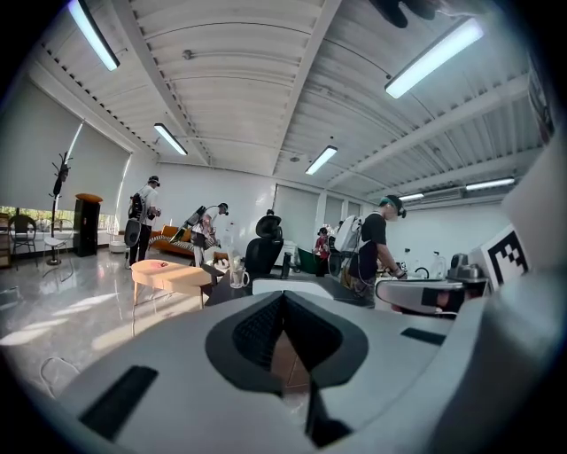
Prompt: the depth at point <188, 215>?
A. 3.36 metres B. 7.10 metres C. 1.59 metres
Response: A

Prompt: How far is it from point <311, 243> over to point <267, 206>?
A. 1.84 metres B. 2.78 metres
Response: A

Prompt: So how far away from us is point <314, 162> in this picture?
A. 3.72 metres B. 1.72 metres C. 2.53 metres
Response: C

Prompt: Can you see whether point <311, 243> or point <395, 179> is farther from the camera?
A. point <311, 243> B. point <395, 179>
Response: A

